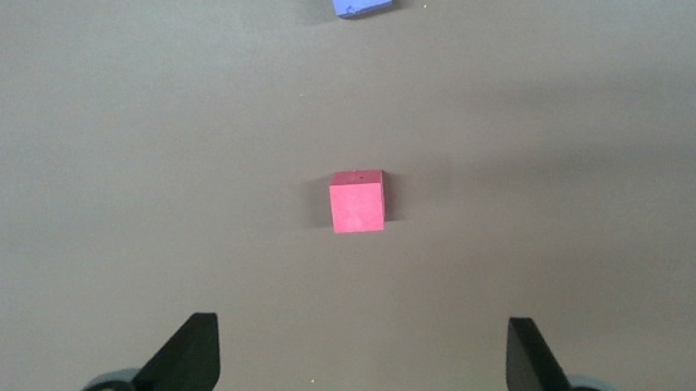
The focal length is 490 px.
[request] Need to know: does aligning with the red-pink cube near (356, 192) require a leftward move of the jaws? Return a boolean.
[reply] true
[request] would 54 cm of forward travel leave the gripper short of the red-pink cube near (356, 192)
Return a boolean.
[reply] false
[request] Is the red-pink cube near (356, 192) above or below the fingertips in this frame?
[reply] above
